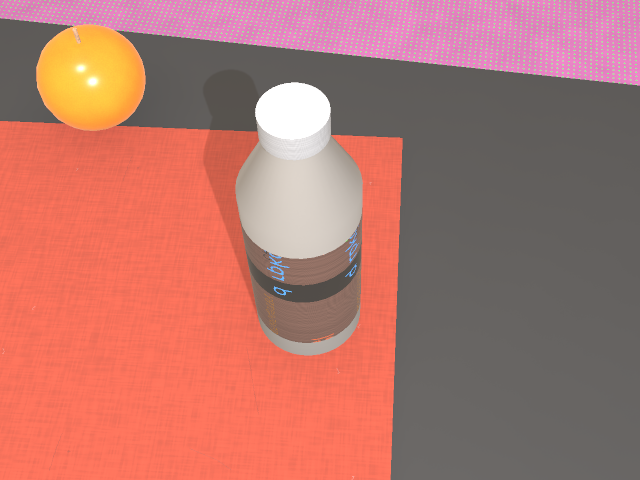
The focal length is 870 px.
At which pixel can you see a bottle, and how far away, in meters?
[301,223], 0.369 meters

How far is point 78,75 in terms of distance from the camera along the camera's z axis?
0.511 metres

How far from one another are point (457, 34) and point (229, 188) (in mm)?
1437

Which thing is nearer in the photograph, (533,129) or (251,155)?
(251,155)

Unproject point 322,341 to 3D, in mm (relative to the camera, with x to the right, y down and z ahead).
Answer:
(1, 53, 456)

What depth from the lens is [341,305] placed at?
0.435m

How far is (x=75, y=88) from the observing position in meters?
0.513

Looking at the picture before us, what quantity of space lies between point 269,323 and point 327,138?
13.6 cm

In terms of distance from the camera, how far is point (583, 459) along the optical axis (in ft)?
1.423

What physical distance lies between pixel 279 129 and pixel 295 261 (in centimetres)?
7.1

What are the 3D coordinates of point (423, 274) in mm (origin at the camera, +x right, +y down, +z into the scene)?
(59, 20, 495)

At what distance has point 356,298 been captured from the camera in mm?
449

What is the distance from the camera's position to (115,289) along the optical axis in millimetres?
493

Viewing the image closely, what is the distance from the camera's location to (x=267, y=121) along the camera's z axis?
344 millimetres

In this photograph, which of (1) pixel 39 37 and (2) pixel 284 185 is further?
(1) pixel 39 37

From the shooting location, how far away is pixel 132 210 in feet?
1.718

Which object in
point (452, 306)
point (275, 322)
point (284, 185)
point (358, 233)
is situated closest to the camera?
point (284, 185)

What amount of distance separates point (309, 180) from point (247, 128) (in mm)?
210
